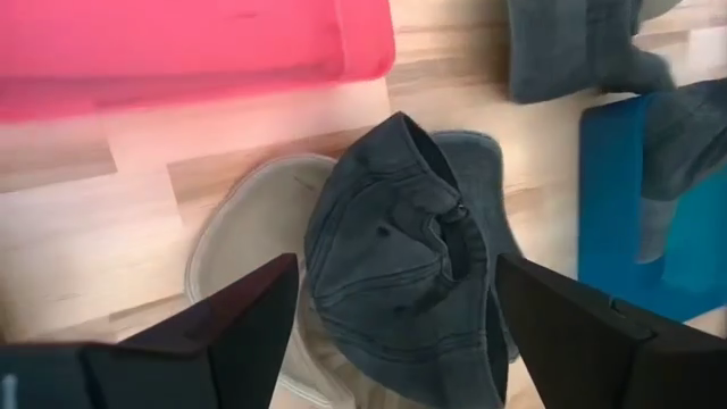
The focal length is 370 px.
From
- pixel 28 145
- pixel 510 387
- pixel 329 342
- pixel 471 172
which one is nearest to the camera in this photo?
pixel 28 145

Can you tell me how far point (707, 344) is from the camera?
58 mm

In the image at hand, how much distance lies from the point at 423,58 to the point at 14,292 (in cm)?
34.3

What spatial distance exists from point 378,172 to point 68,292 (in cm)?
22.4

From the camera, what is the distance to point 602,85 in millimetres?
381

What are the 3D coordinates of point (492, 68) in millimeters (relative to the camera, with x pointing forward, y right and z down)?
(350, 120, -133)

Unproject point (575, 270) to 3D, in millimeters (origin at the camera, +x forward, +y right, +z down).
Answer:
(438, 251, 76)

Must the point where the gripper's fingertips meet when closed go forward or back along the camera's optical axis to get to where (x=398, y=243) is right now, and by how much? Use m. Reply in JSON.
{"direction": "forward", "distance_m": 0.144}

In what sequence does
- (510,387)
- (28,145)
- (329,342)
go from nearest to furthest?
(28,145)
(329,342)
(510,387)

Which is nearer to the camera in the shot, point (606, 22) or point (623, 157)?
point (606, 22)

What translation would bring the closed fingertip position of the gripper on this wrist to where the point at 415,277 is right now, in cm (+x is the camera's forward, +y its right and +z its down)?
(14.3, 2.3, 2.9)

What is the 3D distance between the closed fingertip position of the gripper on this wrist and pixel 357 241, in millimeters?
144

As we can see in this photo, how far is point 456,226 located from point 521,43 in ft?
0.54

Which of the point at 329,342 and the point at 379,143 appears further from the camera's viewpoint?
the point at 329,342

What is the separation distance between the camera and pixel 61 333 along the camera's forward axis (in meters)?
0.25

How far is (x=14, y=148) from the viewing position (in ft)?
0.73

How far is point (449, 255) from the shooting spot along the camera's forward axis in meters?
0.26

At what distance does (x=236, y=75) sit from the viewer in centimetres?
26.5

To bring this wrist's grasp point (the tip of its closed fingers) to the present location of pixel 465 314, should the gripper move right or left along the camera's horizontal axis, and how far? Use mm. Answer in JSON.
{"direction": "right", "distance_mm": 55}

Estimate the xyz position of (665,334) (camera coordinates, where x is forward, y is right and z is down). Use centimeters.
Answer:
(6.0, 5.0, 2.1)

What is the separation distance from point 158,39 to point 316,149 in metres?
0.13

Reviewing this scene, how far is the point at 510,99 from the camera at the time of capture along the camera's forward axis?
1.195ft

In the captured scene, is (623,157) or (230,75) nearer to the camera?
(230,75)

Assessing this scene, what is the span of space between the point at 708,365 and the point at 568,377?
31 mm

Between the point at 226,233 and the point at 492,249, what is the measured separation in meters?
0.23

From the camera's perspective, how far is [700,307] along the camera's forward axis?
45.1cm

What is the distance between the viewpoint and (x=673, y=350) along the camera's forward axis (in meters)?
0.06
